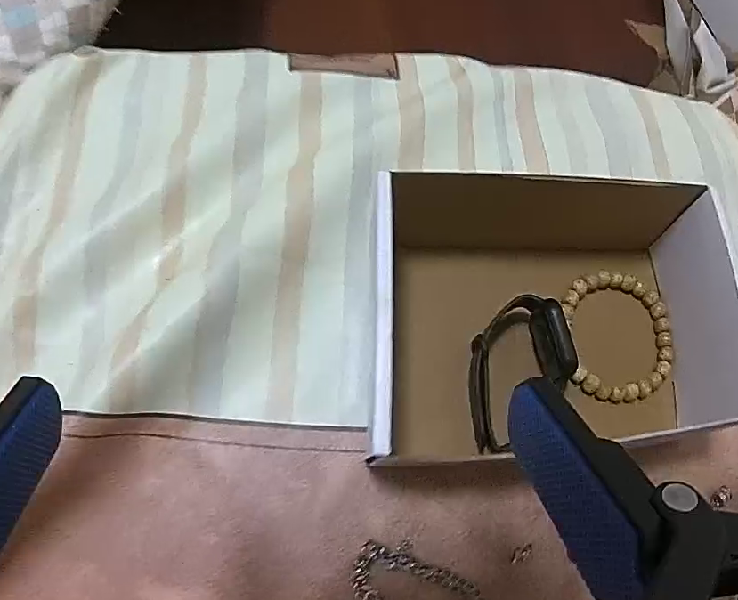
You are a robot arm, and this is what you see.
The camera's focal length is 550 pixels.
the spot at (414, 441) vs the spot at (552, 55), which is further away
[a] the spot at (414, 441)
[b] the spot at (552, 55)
[b]
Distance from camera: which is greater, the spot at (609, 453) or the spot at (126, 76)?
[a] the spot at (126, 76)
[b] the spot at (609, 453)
[a]
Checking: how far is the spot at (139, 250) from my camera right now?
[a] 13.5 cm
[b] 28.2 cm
[b]
